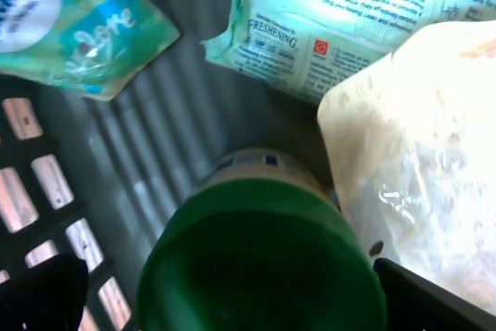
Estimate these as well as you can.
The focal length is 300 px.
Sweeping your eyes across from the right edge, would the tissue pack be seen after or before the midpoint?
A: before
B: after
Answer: B
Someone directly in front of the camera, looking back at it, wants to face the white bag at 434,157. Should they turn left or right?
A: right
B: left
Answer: B
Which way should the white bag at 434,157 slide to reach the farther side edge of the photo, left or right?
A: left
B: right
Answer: A
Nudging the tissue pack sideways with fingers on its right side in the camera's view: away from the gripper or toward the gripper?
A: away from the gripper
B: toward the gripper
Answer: A
